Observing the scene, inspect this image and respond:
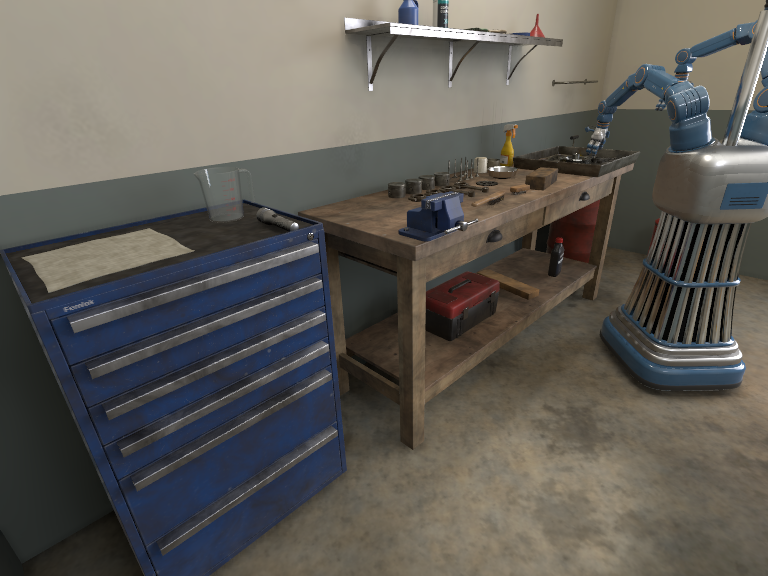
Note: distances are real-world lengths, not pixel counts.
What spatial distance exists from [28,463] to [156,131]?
3.467ft

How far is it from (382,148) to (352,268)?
0.56 m

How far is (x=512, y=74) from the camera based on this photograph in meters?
2.44

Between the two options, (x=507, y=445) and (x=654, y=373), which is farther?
(x=654, y=373)

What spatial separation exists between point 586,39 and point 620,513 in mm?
2944

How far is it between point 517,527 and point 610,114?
2.04 m

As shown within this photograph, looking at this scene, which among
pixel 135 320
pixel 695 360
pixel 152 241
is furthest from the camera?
pixel 695 360

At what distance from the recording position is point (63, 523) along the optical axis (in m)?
1.39

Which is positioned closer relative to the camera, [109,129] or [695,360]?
[109,129]

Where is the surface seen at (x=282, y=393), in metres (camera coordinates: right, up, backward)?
(-0.303, -0.315, -1.275)

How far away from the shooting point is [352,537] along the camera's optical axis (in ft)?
4.52

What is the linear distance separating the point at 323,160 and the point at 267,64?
39.0cm

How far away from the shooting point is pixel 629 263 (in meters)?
3.35

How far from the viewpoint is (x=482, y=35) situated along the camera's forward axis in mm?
1791

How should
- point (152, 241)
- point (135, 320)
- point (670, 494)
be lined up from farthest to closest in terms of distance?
point (670, 494) > point (152, 241) > point (135, 320)

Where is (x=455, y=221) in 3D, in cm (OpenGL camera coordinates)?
(21.6, 20.1, -128.9)

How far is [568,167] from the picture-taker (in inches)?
84.96

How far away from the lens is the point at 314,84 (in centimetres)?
157.6

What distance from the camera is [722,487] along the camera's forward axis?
4.928 feet

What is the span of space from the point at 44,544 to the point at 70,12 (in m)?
1.56

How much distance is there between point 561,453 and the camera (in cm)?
166.2

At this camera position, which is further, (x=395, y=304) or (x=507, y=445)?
(x=395, y=304)

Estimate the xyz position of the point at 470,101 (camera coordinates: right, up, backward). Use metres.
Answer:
(0.454, 0.979, -2.240)
